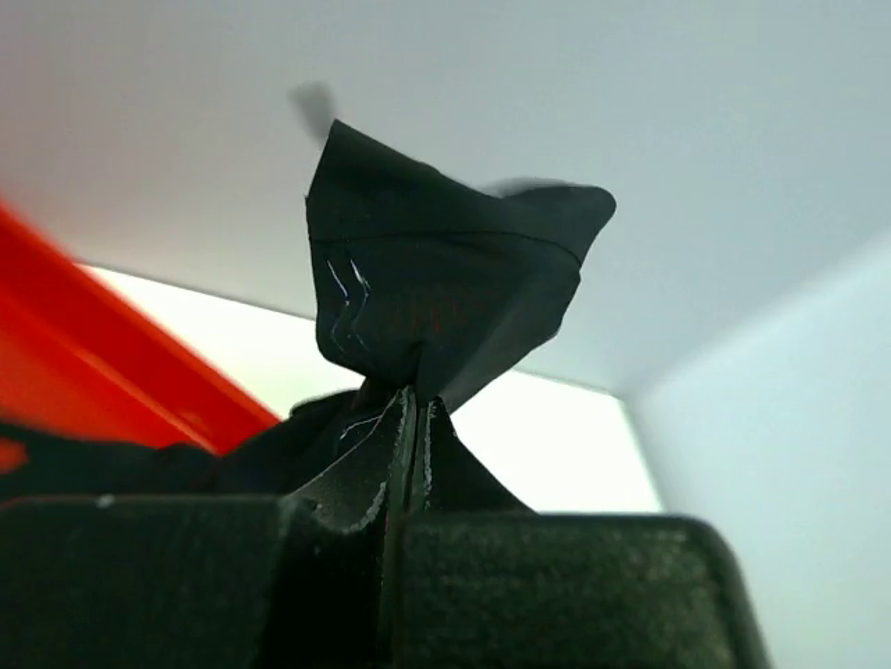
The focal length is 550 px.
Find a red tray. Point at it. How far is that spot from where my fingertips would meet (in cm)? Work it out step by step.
Where the fingertips would meet: at (421, 403), depth ≈ 14.9 cm
Red tray: at (88, 368), depth ≈ 47.1 cm
Forward = object depth - fingertip depth = 47.1 - 14.9 = 32.2 cm
Right of the fingertips ≈ -30.4 cm
Down from the fingertips ≈ 0.9 cm
Total distance = √(forward² + right² + down²) = √(32.2² + (-30.4)² + 0.9²) = 44.3 cm
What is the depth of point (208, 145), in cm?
45.0
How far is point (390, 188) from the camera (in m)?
0.158
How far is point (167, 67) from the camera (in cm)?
39.3
